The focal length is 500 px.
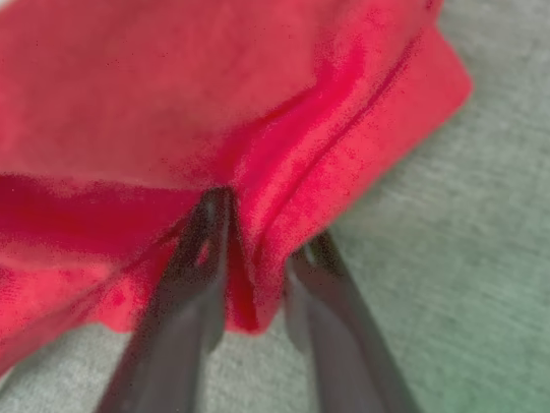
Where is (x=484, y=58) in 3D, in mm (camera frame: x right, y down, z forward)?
(35, -25, 85)

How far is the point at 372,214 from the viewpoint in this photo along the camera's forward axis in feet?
0.306

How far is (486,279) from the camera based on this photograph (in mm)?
89

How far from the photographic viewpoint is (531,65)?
8.3cm

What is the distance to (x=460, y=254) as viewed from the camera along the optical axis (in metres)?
0.090

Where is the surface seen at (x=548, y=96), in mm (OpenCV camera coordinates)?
(45, -18, 83)

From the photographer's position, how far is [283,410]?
9.8 centimetres

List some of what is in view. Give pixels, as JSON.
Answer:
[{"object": "red garment", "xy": [57, 98]}]

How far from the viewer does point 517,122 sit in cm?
8.4

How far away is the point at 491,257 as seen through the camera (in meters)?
0.089

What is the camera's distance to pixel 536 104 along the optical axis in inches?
3.28
